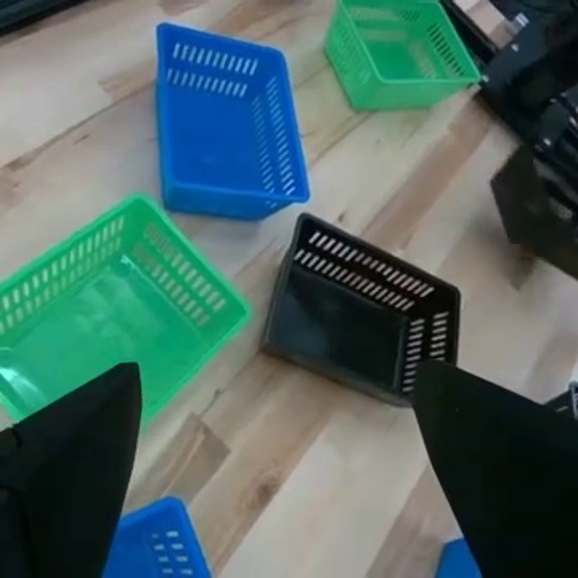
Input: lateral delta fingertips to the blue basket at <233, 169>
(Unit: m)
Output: Left 0.008m.
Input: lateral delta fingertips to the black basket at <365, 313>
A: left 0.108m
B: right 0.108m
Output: B
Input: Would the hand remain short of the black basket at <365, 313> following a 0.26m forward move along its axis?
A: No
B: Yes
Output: B
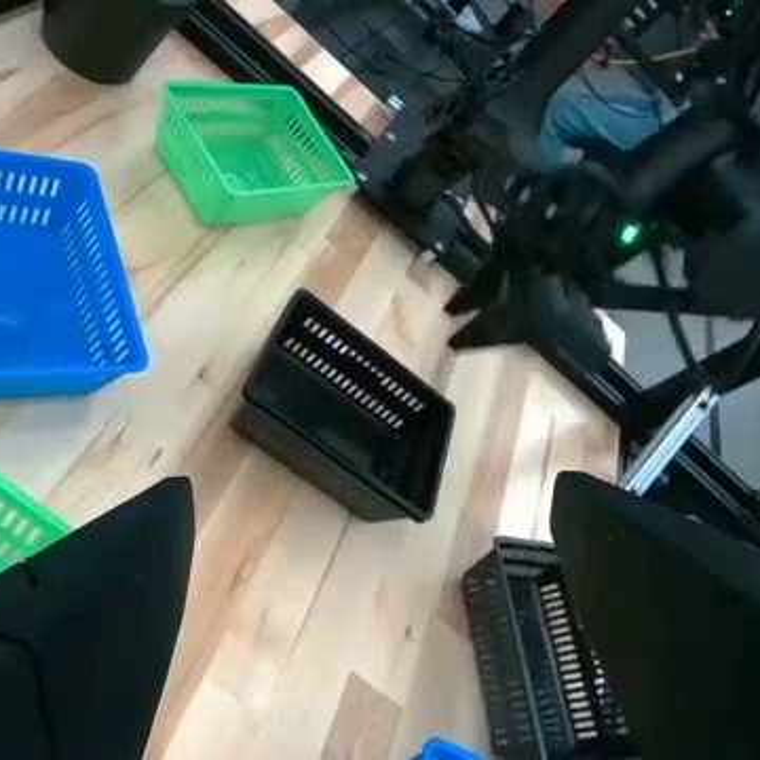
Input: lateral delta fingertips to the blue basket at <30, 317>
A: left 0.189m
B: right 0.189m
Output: A
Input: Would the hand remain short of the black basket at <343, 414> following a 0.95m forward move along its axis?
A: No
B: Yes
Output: A
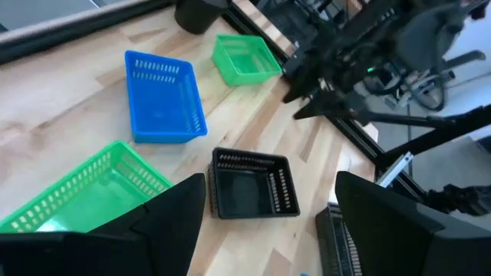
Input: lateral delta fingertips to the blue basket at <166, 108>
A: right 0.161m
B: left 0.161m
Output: B
